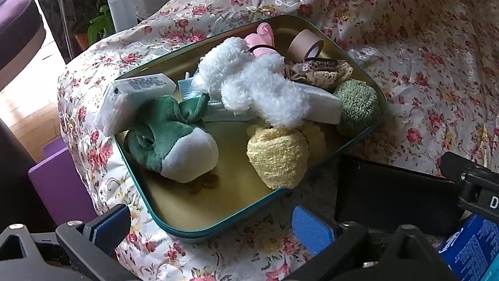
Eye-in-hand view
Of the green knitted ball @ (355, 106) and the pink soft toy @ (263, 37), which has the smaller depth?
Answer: the green knitted ball
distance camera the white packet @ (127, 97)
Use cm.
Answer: 21.5 cm
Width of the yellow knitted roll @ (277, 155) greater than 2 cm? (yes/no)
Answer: yes
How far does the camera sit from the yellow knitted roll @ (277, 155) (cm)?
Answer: 20.5 cm
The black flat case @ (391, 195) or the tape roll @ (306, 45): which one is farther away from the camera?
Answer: the tape roll
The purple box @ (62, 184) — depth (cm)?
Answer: 47.9 cm
